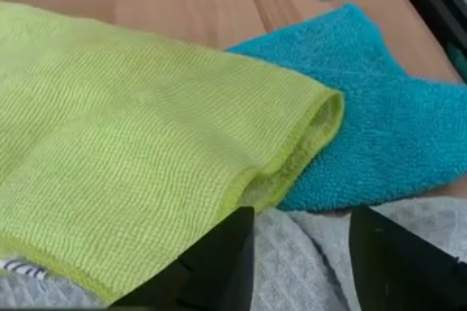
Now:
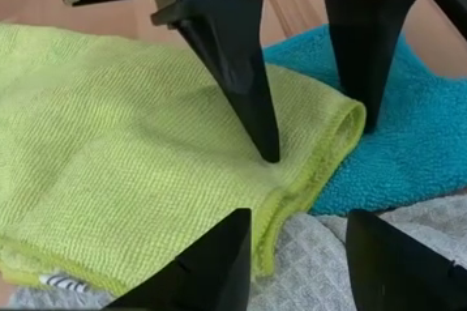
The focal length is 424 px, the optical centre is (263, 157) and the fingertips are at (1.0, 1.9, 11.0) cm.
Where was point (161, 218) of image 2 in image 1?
[130, 209]
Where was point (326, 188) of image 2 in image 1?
[299, 182]
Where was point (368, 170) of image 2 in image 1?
[342, 166]
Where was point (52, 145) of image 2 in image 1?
[20, 126]
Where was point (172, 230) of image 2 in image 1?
[141, 222]
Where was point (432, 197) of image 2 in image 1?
[401, 197]
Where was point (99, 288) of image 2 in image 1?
[61, 275]
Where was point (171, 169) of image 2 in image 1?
[143, 158]
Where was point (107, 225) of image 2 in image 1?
[74, 212]
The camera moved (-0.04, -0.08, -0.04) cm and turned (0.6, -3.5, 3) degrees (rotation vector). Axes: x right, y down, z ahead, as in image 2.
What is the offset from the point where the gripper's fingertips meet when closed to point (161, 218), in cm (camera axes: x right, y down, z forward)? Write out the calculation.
In image 1: (130, 209)
Lens distortion: small
Corrected for the turn = (130, 209) rotated by (-0.6, 3.5, -3) degrees = (161, 219)
Disparity in y = 219 − 218 = 1 px, too small to triangulate
Depth ≈ 14.6 cm
Right of the camera = (x − centre x) × depth ÷ focal length = (161 − 263) × 14.6 ÷ 424 = -3.5 cm
Down from the camera = (y − centre y) × depth ÷ focal length = (218 − 157) × 14.6 ÷ 424 = 2.1 cm
Offset = (right, down, depth) − fingertips = (-3.5, 2.1, 14.6) − (1.0, 1.9, 11.0) = (-4.5, 0.2, 3.6) cm
Between the fingers? no
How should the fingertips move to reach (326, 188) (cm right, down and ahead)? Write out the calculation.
In image 1: (299, 182)
Lens distortion: small
Corrected for the turn = (299, 182) rotated by (-0.6, 3.5, -3) degrees = (327, 184)
Disparity in y = 184 − 188 = -4 px, too small to triangulate
Depth ≈ 19.2 cm
Right of the camera = (x − centre x) × depth ÷ focal length = (326 − 263) × 19.2 ÷ 424 = 2.9 cm
Down from the camera = (y − centre y) × depth ÷ focal length = (188 − 157) × 19.2 ÷ 424 = 1.4 cm
Offset = (right, down, depth) − fingertips = (2.9, 1.4, 19.2) − (1.0, 1.9, 11.0) = (1.9, -0.5, 8.2) cm
Between the fingers? no
